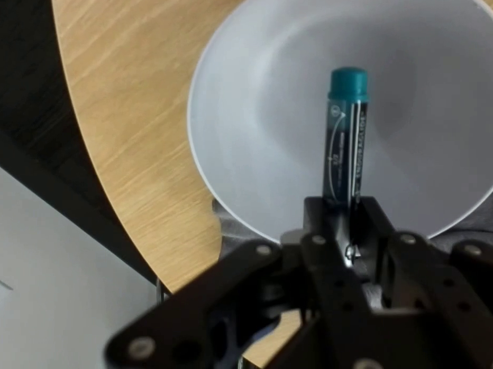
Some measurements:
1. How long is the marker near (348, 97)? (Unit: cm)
6.6 cm.
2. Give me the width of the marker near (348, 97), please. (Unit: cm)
1.5 cm.
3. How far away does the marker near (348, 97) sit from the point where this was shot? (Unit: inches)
5.8 in.
